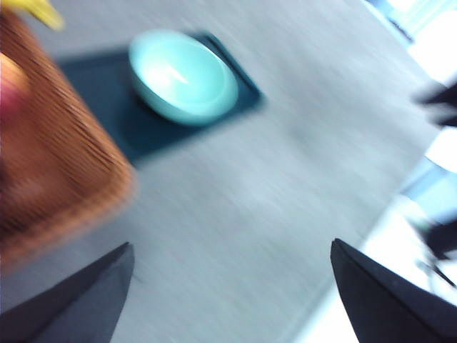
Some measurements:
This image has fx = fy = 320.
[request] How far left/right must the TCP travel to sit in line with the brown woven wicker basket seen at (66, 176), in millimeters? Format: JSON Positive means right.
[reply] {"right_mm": -165}
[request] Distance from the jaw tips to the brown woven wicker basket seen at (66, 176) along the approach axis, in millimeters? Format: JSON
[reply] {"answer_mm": 193}
